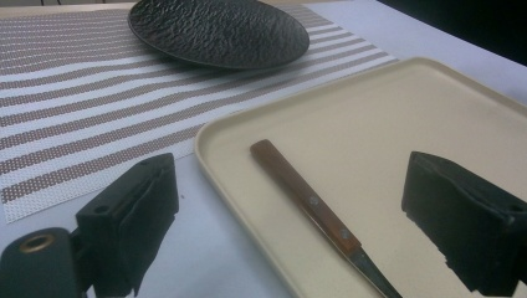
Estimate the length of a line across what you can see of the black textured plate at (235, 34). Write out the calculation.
Physical span ~ 19.7 cm
Edges: (137, 34), (307, 34)
Span in the image = 307 - 137 = 170 px
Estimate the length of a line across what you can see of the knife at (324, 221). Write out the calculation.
Physical span ~ 1.3 cm
Edges: (319, 227), (334, 213)
Span in the image = sqrt((334 - 319)**2 + (227 - 213)**2) = 21 px
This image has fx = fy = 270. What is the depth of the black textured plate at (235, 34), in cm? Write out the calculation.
Distance from the camera = focal length * physical span / span in the image = 270 * 19.7 / 170 = 31.3 cm
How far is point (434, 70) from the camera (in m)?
0.379
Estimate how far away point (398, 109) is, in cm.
29.0
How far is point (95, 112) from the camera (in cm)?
21.3
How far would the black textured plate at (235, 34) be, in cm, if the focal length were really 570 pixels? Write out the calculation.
Distance from the camera = focal length * physical span / span in the image = 570 * 19.7 / 170 = 66.1 cm
